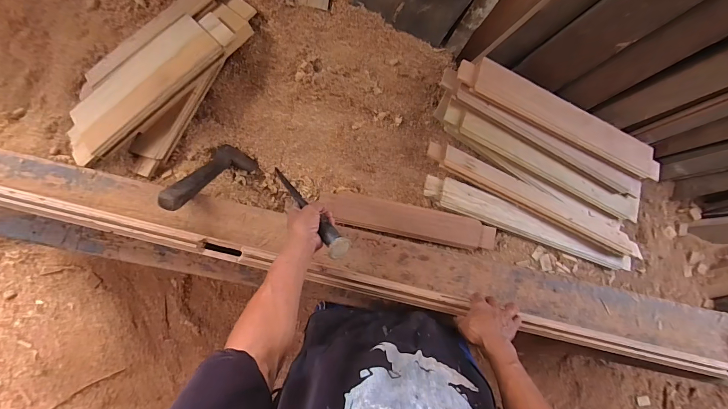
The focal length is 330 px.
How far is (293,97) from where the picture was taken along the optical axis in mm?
950

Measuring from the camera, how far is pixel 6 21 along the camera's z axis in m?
1.065

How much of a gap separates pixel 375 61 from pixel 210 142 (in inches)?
20.70

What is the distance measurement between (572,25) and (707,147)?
0.648m

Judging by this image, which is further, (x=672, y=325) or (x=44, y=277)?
(x=44, y=277)

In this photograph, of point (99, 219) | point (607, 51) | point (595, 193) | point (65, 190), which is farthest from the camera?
point (595, 193)

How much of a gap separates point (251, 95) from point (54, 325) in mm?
1195

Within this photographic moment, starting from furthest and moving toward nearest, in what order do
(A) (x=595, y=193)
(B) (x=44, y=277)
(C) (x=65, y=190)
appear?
(B) (x=44, y=277) → (A) (x=595, y=193) → (C) (x=65, y=190)

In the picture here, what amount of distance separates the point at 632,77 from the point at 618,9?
0.218m

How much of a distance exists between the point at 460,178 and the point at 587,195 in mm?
403

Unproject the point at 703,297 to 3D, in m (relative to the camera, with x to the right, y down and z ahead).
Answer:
(1.402, 0.385, 1.361)

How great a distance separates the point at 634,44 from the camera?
2.685ft

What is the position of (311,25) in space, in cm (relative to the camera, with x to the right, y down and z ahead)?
(-15.1, -51.6, 95.1)

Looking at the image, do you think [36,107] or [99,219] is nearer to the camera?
[99,219]

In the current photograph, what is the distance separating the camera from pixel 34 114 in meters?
0.890

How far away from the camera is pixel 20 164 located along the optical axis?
71.4cm

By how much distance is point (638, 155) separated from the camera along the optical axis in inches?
39.86

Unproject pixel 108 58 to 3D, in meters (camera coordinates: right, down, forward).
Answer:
(-0.707, -0.405, 0.912)

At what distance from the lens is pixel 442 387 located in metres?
0.368

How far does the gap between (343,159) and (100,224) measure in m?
0.581

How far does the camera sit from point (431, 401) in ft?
1.079

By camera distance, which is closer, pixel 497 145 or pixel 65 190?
pixel 65 190

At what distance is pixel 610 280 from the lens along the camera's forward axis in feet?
3.429
